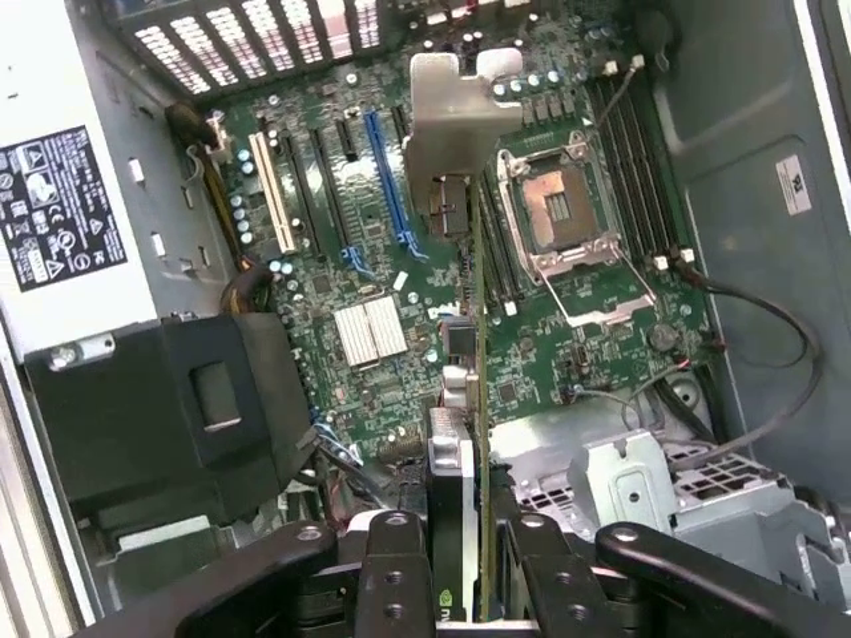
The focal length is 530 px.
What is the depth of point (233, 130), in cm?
37.7
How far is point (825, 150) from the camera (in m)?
0.260
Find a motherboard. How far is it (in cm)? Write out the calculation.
Pixel: (386, 332)
Endpoints: (411, 27), (511, 419)
Size in pixels = √((511 - 411)² + (419 - 27)²) = 405 px
Physical size ≈ 29.5 cm
Distance = focal length · physical size / size in pixels = 530 · 29.5 / 405 = 38.6 cm
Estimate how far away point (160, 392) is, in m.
0.237
